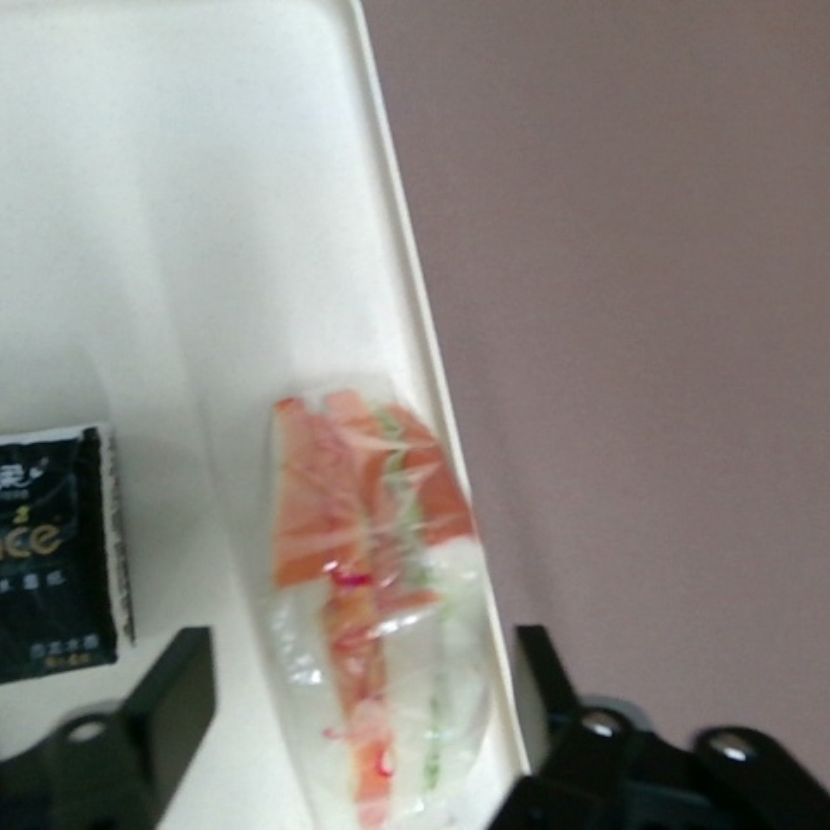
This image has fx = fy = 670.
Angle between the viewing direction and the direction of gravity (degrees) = 11
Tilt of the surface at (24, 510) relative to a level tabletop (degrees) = 4
